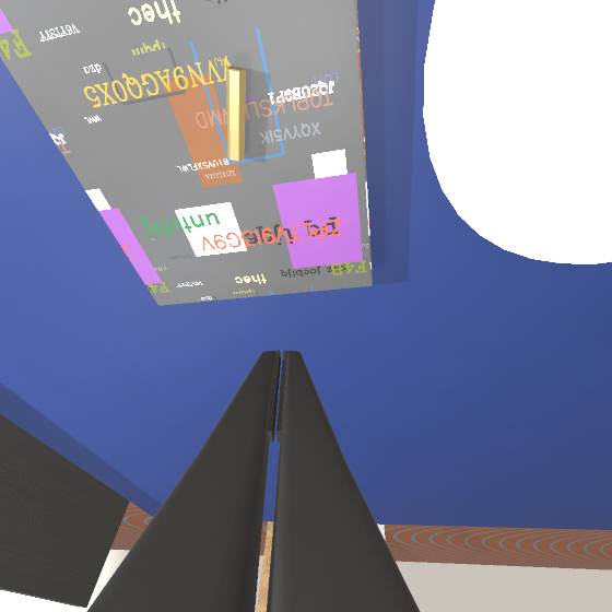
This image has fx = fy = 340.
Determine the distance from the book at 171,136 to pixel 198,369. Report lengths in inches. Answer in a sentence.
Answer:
The estimated distance from pixel 198,369 to the book at 171,136 is 9.6 inches.
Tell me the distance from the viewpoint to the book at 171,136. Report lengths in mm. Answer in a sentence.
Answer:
The camera is separated from the book at 171,136 by 183 millimeters.
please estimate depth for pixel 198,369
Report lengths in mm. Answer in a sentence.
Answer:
The distance between the lens and pixel 198,369 is 361 millimeters.
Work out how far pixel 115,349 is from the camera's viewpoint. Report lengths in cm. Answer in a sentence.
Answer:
Seen from the camera, pixel 115,349 lies at a depth of 34.5 centimeters.
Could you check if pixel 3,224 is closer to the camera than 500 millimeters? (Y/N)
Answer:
Y
